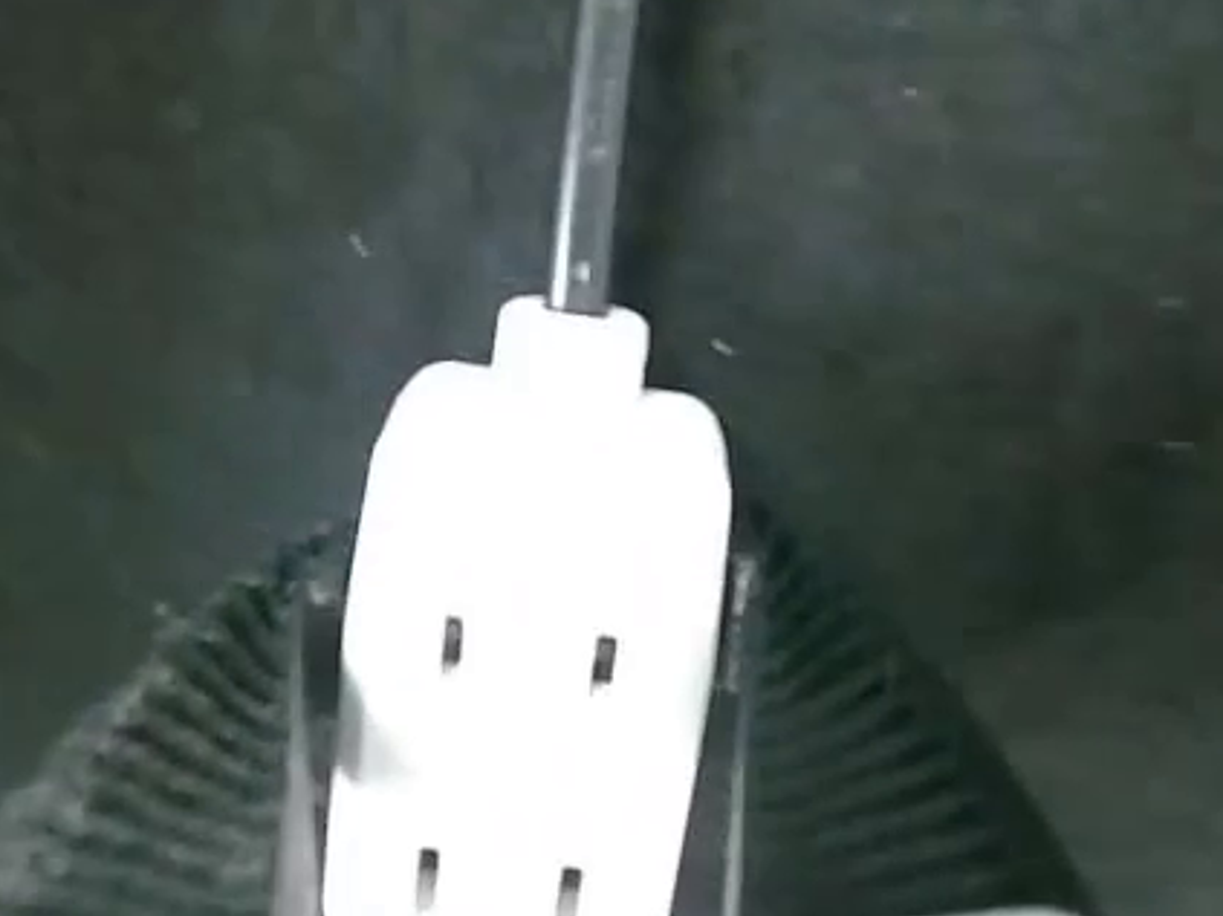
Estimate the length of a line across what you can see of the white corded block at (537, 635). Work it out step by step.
Actual span ≈ 3.2 cm
Edge pixels: (349, 610), (716, 659)
Apparent span = √((716 - 349)² + (659 - 610)²) = 370 px
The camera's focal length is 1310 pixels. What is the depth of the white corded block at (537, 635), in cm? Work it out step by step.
Depth = focal length · actual span / apparent span = 1310 · 3.2 / 370 = 11.3 cm
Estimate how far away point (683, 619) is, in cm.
11.3
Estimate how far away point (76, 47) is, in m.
0.116
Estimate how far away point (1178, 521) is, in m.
0.129
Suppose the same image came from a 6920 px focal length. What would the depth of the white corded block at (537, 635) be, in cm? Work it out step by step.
Depth = focal length · actual span / apparent span = 6920 · 3.2 / 370 = 59.8 cm
